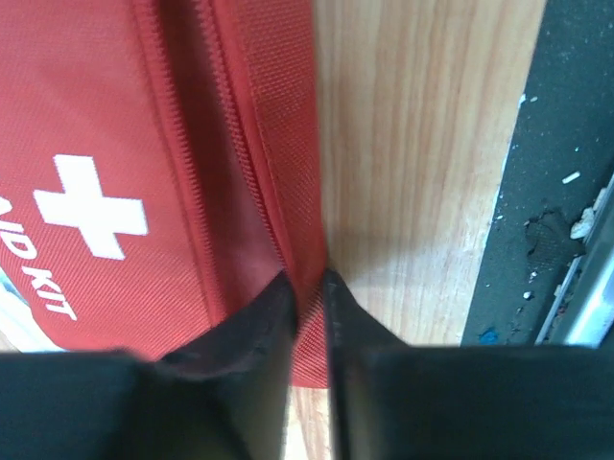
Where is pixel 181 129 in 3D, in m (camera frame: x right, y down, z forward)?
(-0.033, -0.027, 0.111)

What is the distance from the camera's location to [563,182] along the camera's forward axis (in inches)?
4.85

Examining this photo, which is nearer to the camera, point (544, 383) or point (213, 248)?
point (544, 383)

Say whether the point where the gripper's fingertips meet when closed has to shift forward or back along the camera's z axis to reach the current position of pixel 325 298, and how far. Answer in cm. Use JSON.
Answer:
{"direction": "back", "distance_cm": 3.5}

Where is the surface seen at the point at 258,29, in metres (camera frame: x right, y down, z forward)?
(-0.011, -0.046, 0.094)

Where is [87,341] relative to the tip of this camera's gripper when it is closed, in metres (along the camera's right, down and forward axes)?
(-0.094, 0.030, 0.028)

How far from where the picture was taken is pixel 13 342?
0.774ft

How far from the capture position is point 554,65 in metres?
0.104

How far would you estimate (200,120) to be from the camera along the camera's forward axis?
111 millimetres

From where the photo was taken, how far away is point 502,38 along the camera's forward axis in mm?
89

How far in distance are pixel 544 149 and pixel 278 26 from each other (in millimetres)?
84

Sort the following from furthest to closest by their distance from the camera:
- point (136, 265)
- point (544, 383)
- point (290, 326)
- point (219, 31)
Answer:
1. point (136, 265)
2. point (290, 326)
3. point (219, 31)
4. point (544, 383)

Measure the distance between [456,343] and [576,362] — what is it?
0.126 metres

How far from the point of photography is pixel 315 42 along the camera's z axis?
0.102 m

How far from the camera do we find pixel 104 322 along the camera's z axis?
6.57 inches

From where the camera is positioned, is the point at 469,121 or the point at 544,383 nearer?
the point at 544,383

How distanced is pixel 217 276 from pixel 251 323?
48 millimetres

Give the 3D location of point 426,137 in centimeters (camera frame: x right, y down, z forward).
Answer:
(3.2, -2.5, 10.8)

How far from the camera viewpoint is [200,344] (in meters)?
0.081

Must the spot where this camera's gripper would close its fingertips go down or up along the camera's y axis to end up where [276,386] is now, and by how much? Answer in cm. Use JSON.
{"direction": "down", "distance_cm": 1.9}

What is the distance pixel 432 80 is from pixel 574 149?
0.173 ft

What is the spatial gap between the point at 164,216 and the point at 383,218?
2.65 inches

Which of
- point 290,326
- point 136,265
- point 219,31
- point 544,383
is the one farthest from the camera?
point 136,265

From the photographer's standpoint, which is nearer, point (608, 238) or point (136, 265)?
point (608, 238)

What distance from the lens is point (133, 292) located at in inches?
5.99

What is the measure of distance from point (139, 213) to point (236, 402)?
0.089 metres

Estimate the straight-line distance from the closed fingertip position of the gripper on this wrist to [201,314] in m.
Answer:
0.041
